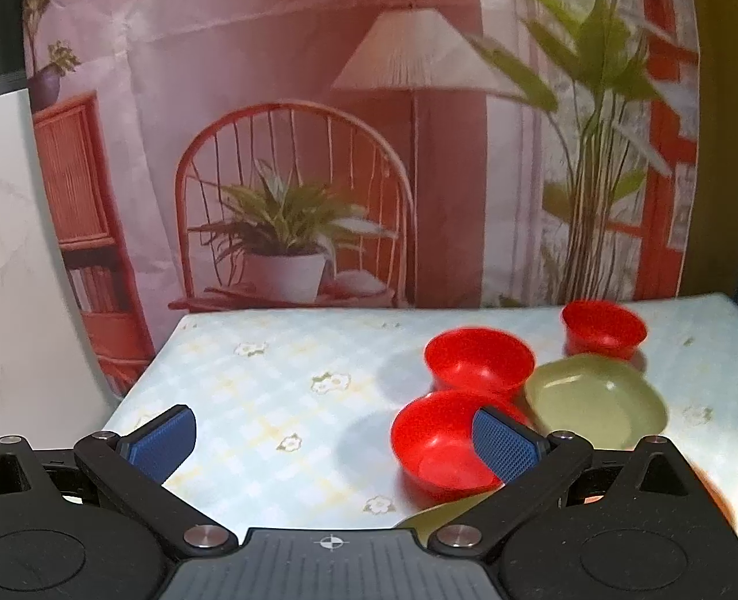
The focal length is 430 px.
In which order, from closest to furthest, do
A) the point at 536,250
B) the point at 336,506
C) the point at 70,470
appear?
the point at 70,470 < the point at 336,506 < the point at 536,250

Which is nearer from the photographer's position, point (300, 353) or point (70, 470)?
point (70, 470)

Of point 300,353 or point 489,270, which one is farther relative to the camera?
point 489,270

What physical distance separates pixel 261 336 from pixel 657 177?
65.8 cm

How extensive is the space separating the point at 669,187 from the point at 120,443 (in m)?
0.749

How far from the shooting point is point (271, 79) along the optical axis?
0.542 meters

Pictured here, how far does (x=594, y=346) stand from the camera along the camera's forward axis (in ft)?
1.408

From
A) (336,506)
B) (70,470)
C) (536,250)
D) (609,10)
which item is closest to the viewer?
(70,470)

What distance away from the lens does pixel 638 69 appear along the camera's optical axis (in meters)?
0.463

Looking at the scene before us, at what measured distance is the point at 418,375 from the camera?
0.479 m

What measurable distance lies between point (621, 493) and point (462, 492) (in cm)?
24.4

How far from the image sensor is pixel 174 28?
0.496 meters

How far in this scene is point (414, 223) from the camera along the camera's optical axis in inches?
25.25

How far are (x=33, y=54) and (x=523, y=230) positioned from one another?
938mm

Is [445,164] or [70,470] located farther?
[445,164]

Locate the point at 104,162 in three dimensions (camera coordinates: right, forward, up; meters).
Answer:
(-0.459, 0.608, 0.243)

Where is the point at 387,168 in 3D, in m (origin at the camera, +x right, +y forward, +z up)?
(0.030, 0.601, 0.193)

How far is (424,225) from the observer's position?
64.2 cm

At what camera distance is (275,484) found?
342mm

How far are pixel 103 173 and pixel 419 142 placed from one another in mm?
542

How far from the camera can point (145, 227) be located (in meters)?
0.670

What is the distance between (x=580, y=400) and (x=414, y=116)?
42.7 cm

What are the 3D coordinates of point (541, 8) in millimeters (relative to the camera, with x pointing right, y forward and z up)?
(252, 451, 402)
